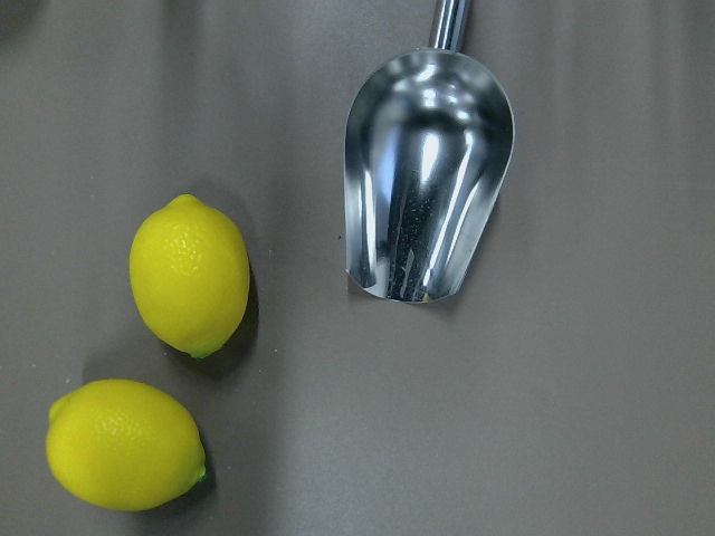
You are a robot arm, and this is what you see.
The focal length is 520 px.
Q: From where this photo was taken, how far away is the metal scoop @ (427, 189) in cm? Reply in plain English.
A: Its depth is about 30.6 centimetres.
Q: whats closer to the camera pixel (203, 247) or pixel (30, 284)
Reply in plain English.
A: Pixel (203, 247) sits closer.
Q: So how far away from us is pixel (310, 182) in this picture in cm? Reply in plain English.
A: Looks like 33.6 centimetres.
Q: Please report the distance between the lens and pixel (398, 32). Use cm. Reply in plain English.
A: 34.0 centimetres.
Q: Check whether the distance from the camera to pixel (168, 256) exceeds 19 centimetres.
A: Yes.
